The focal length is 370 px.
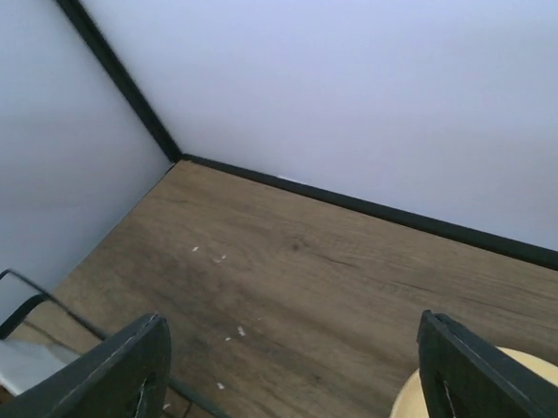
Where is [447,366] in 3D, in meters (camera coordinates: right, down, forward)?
(0.035, 0.033, 0.078)

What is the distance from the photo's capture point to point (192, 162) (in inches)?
31.40

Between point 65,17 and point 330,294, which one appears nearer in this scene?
point 330,294

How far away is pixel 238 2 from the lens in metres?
0.434

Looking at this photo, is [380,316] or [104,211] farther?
[104,211]

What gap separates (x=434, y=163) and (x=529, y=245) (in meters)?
0.163

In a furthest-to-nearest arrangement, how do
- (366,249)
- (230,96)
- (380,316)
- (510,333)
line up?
1. (230,96)
2. (366,249)
3. (380,316)
4. (510,333)

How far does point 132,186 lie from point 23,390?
1.887ft

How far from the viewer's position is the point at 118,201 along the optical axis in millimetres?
808

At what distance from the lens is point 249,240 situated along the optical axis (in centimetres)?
60.2

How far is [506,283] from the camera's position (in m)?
0.428

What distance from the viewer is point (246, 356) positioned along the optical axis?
1.567 feet

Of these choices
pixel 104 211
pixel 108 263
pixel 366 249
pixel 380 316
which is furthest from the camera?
pixel 104 211

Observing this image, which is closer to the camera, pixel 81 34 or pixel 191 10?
pixel 191 10

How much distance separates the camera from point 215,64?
0.550 meters

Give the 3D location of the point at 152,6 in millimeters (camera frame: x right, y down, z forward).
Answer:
(-181, -291, 528)

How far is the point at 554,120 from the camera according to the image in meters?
0.336

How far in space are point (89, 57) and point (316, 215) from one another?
0.508 meters

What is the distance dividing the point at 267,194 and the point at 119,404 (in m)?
0.591

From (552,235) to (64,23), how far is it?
0.806 meters

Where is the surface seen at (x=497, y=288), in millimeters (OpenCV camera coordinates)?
(255, 93, 428)

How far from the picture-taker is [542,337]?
381 millimetres

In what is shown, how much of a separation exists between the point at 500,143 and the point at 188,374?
18.25 inches
